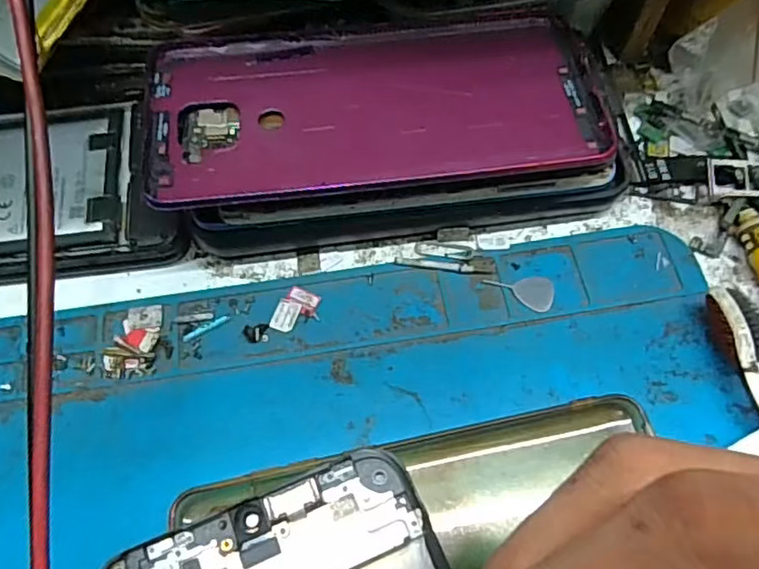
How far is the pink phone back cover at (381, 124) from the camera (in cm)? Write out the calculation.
Opposite edges: (148, 133), (605, 93)
Actual span ≈ 16.7 cm
Apparent span = sqrt((605 - 148)^2 + (133 - 93)^2) = 459 px
Focal length ≈ 590 px
Depth = focal length * actual span / apparent span = 590 * 16.7 / 459 = 21.5 cm
